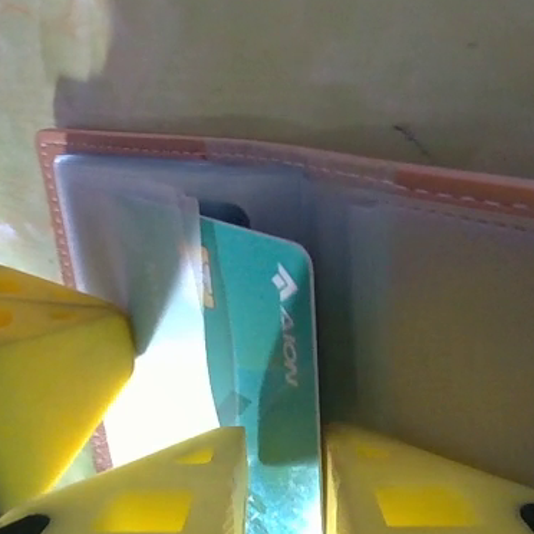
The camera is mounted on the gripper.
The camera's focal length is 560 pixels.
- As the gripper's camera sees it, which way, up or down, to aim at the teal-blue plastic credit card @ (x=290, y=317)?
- Up.
